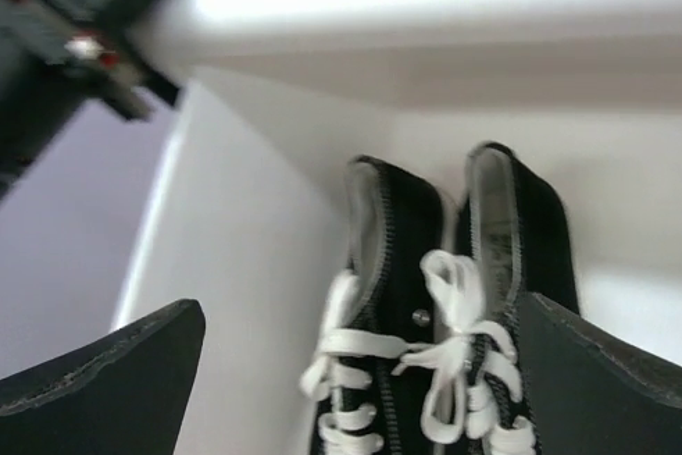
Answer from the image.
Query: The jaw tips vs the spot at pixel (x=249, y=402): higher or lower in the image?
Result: higher
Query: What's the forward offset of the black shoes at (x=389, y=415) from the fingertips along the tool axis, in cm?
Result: 3.0 cm
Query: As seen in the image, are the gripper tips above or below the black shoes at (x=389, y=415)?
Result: above
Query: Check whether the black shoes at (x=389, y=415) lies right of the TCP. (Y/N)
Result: Y
